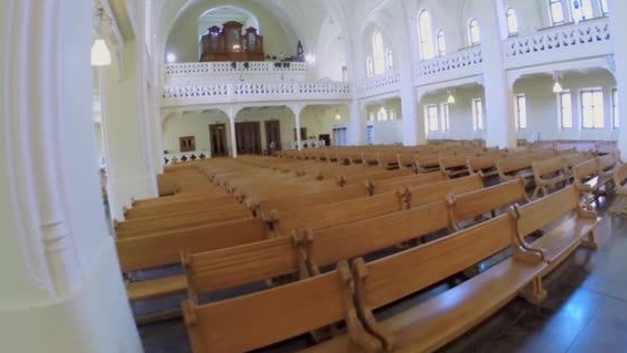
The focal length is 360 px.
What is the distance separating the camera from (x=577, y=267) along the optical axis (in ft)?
11.3

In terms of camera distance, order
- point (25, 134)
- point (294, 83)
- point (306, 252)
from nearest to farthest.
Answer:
point (25, 134) < point (306, 252) < point (294, 83)

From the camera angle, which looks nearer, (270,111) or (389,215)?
(389,215)

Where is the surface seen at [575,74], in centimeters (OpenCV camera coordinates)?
(1007, -390, 1370)

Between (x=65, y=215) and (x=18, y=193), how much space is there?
0.21m

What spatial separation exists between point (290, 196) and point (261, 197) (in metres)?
0.56

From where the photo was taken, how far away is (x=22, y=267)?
4.96ft

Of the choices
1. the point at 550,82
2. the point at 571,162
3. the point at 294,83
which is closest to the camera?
the point at 571,162

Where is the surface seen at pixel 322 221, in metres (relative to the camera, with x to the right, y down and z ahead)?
(0.09, 0.47, 3.73)

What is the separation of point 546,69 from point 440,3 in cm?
835

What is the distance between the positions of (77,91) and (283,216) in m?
2.06

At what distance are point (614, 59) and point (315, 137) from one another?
62.5ft

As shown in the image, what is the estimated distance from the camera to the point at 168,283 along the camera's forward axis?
3118 millimetres

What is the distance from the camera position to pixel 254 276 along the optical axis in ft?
8.11

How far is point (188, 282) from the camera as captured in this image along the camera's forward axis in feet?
7.09

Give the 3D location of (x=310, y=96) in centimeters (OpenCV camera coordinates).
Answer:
(-17, -434, 1978)

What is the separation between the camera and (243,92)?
18858mm

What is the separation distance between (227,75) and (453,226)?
23.0 m

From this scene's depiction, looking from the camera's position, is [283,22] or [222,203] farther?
[283,22]

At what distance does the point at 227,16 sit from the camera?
97.9 ft

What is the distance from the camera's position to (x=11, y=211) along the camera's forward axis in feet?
4.85

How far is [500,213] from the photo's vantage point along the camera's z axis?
19.4 ft

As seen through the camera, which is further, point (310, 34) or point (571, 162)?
point (310, 34)
